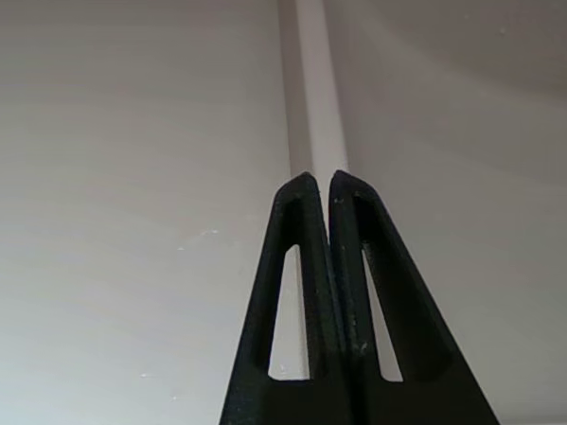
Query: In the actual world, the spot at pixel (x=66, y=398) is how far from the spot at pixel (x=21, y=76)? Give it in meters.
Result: About 0.222 meters
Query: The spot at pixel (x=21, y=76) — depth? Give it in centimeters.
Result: About 38.0 centimeters
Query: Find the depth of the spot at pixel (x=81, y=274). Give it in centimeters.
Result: About 29.0 centimeters
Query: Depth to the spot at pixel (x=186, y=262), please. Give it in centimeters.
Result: About 29.9 centimeters
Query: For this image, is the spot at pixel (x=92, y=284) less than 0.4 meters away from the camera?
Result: Yes
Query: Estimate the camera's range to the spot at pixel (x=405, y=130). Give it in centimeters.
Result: About 42.0 centimeters
